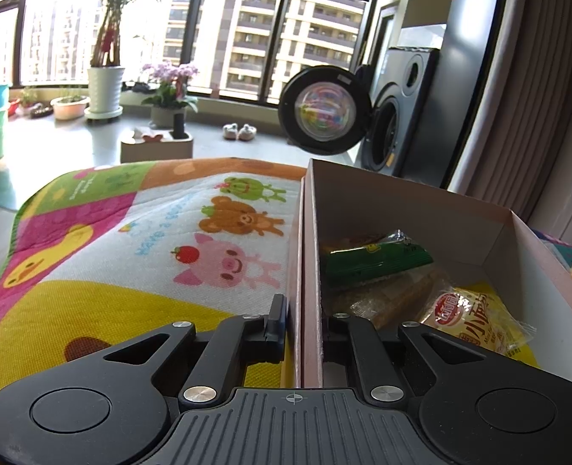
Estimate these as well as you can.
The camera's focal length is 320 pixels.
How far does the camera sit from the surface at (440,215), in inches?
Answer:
Approximately 9.6 in.
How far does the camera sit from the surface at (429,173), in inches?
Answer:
Approximately 38.1 in.
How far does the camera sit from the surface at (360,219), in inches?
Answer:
Approximately 9.7 in.
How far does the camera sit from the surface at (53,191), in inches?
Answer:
Approximately 15.7 in.
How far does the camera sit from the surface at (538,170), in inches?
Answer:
Approximately 27.4 in.
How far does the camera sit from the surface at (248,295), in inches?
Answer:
Approximately 7.5 in.
